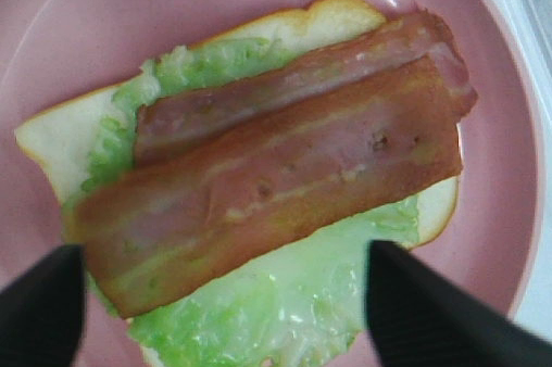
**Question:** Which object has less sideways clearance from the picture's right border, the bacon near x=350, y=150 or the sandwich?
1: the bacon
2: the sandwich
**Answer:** 1

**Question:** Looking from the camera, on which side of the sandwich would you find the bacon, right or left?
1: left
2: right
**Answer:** 2

